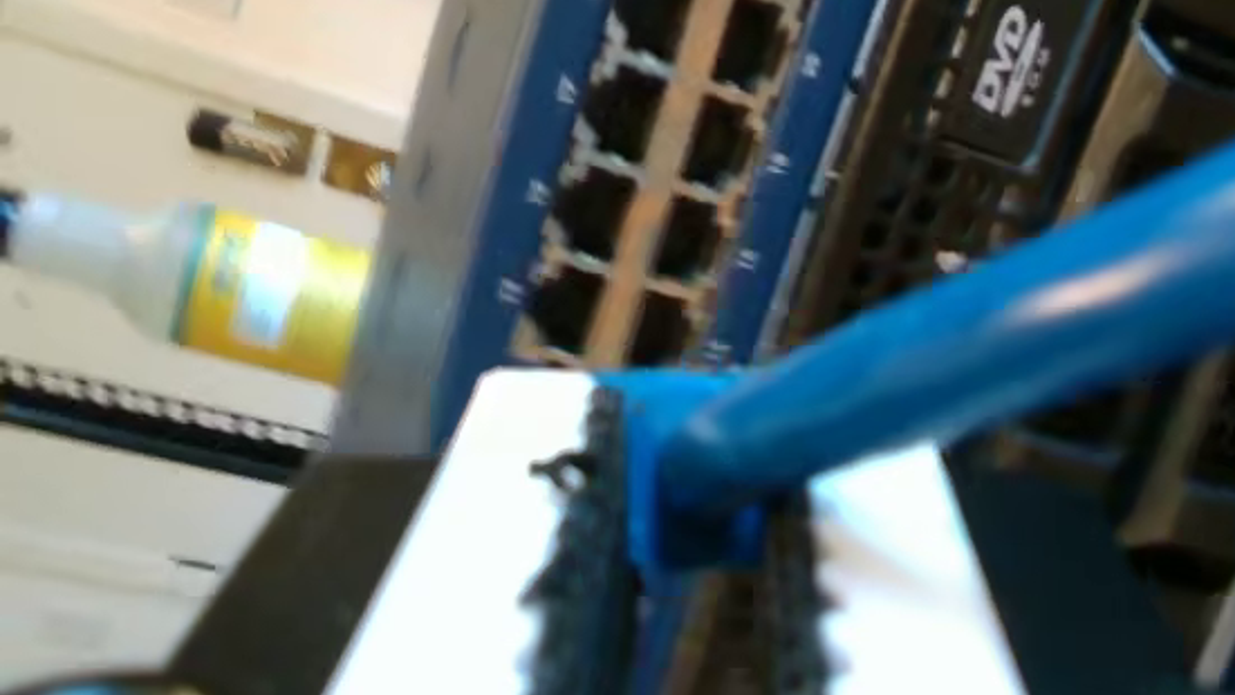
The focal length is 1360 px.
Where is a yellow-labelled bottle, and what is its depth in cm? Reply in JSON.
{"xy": [231, 283], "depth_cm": 65.0}
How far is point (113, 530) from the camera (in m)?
3.017
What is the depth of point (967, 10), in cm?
18.7
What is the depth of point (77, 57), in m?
2.729
